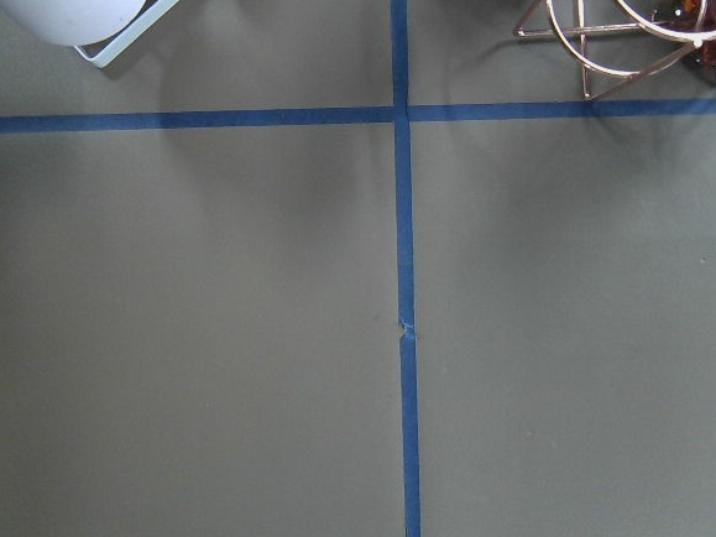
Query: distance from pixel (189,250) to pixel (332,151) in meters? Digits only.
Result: 0.107
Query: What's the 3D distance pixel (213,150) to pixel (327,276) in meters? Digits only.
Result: 0.104
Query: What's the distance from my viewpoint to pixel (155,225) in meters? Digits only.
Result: 0.354
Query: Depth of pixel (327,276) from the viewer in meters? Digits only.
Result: 0.359
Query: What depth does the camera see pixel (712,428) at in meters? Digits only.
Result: 0.371
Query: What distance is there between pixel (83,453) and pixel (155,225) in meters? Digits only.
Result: 0.150
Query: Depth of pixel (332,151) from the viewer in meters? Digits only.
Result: 0.355
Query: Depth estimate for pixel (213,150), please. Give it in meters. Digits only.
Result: 0.353
